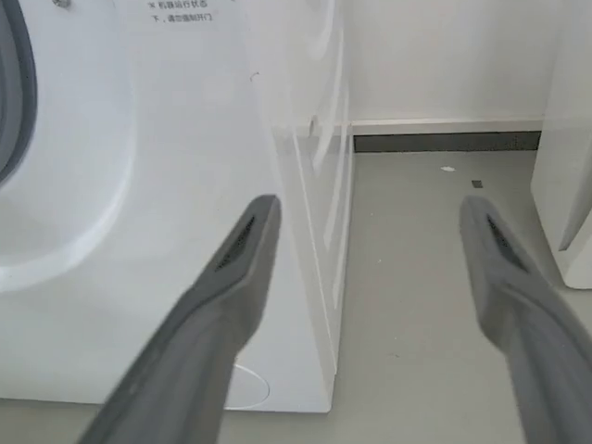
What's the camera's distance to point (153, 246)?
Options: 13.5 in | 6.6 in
13.5 in

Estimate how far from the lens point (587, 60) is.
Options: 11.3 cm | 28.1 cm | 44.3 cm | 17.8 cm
44.3 cm

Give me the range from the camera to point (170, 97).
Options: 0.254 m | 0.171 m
0.254 m

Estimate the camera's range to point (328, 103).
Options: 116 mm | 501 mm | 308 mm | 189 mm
501 mm

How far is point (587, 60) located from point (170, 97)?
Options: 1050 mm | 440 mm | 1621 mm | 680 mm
440 mm

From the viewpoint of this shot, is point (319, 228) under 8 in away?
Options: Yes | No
No

